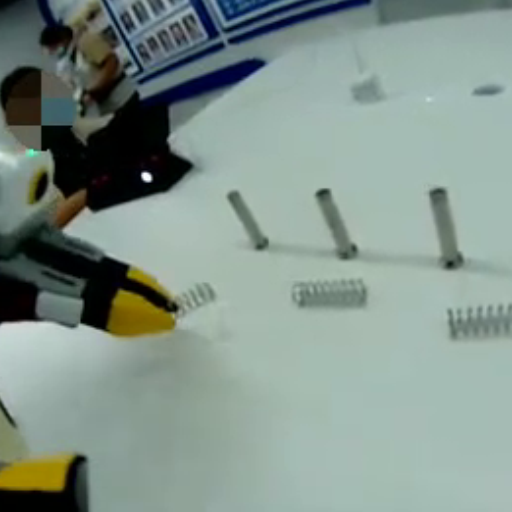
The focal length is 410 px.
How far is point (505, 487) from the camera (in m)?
0.15
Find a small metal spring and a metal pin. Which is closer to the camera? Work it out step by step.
Small metal spring: pixel (346, 291), depth ≈ 28.0 cm
Metal pin: pixel (346, 250), depth ≈ 31.2 cm
Depths: 28.0 < 31.2
Closer to the camera: small metal spring
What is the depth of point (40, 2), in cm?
313.3
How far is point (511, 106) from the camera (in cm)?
40.3
